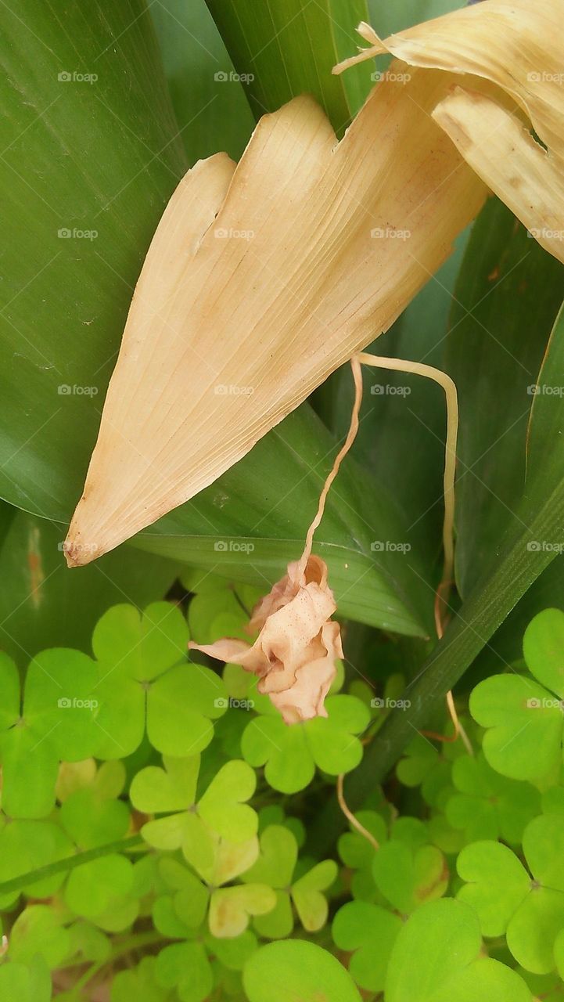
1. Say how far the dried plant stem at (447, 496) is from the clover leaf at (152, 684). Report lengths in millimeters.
about 78 mm
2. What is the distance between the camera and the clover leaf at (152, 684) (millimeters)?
about 210 mm
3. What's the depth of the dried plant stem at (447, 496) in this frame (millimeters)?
about 205 mm
